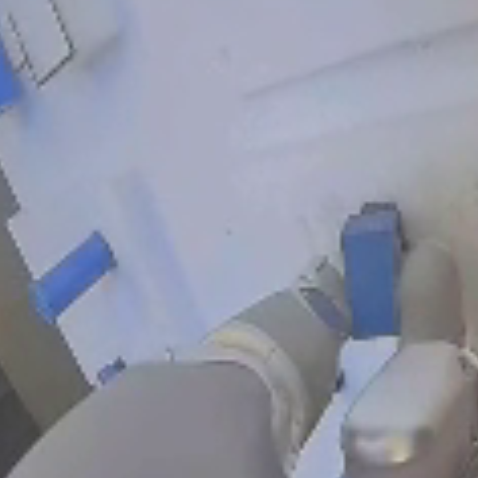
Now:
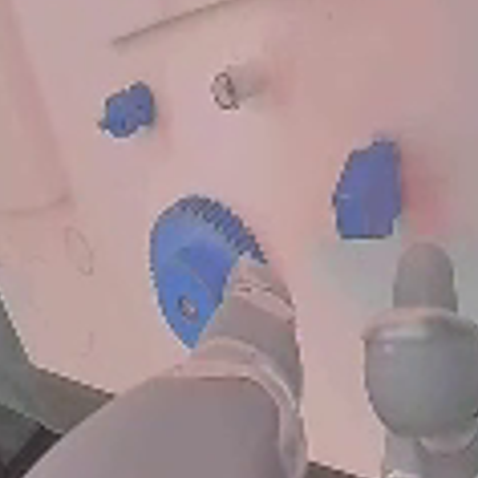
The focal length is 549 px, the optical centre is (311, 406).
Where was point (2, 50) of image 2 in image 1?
[163, 290]
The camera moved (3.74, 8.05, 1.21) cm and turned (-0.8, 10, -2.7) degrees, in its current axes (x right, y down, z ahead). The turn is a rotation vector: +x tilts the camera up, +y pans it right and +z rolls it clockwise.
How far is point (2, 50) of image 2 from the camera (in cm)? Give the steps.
In image 1: (163, 290)
Lens distortion: too large to triangulate
Depth by eye ~ 20.5 cm
